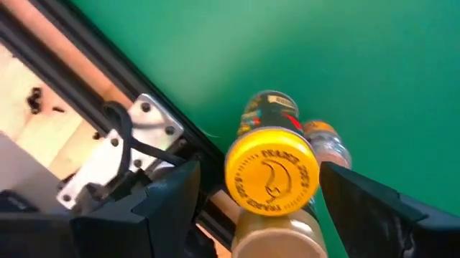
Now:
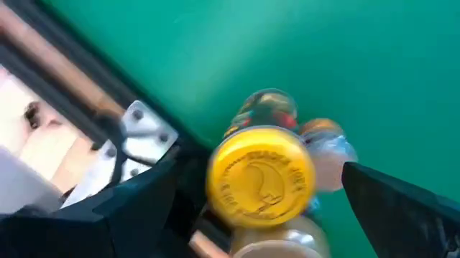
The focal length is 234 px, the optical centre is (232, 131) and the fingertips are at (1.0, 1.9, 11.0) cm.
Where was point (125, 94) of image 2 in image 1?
[133, 87]
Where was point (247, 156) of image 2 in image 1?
[260, 154]
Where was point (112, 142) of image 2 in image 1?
[117, 133]
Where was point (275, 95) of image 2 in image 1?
[279, 98]
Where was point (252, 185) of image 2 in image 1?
[262, 180]
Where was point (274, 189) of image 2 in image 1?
[281, 185]
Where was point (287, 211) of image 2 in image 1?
[291, 204]
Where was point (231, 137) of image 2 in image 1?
[245, 136]
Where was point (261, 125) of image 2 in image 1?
[271, 127]
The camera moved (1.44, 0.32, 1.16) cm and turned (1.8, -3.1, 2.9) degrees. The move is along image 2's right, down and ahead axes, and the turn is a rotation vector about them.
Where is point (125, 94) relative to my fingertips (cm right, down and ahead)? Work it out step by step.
In image 1: (133, 87)
Lens distortion: small
Corrected for the turn = (133, 87) rotated by (-1.8, 3.1, -2.9) degrees = (146, 100)
Disparity in x = 146 - 125 = 21 px
Pixels from centre = 146 - 232 = -86 px
Depth = (focal length * move right - pixels from centre * move ahead) / disparity = (234 * 1.44 - (-86) * 1.16) / 21 = (336.96 - (-99.76)) / 21 = 436.72 / 21 = 20.8 cm
Right of the camera = (x - centre x) * depth / focal length = (125 - 232) * 20.8 / 234 = -9.5 cm
Down from the camera = (y - centre y) * depth / focal length = (94 - 131) * 20.8 / 234 = -3.3 cm
Offset = (right, down, depth) - fingertips = (-9.5, -3.3, 20.8) - (1.0, 1.9, 11.0) = (-10.5, -5.2, 9.8) cm
Between the fingers? no
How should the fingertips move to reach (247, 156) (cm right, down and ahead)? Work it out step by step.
In image 1: (260, 154)
Lens distortion: small
Corrected for the turn = (260, 154) rotated by (-1.8, 3.1, -2.9) degrees = (274, 160)
Disparity in x = 274 - 247 = 27 px
Pixels from centre = 274 - 232 = 42 px
Depth = (focal length * move right - pixels from centre * move ahead) / disparity = (234 * 1.44 - 42 * 1.16) / 27 = (336.96 - 48.72) / 27 = 288.24 / 27 = 10.7 cm
Right of the camera = (x - centre x) * depth / focal length = (247 - 232) * 10.7 / 234 = 0.7 cm
Down from the camera = (y - centre y) * depth / focal length = (156 - 131) * 10.7 / 234 = 1.1 cm
Offset = (right, down, depth) - fingertips = (0.7, 1.1, 10.7) - (1.0, 1.9, 11.0) = (-0.3, -0.8, -0.3) cm
Between the fingers? yes
